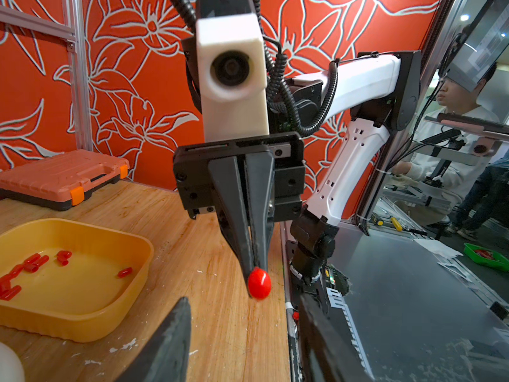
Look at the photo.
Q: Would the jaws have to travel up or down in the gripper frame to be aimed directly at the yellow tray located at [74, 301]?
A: down
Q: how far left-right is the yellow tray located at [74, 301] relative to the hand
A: left by 27.0 centimetres
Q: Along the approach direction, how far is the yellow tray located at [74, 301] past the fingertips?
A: 16.5 centimetres
